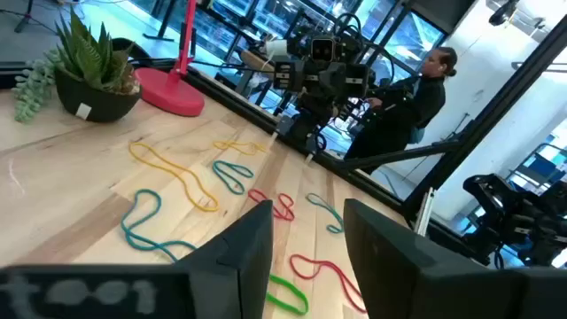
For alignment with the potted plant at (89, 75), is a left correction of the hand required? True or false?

true

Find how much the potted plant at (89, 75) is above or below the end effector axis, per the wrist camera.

Moving 1.5 in up aligns it.

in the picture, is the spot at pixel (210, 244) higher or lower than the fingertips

The spot at pixel (210, 244) is lower in the picture.

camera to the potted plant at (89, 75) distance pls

Looks like 13.4 in.

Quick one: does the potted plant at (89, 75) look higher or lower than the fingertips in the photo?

The potted plant at (89, 75) is higher in the photo.

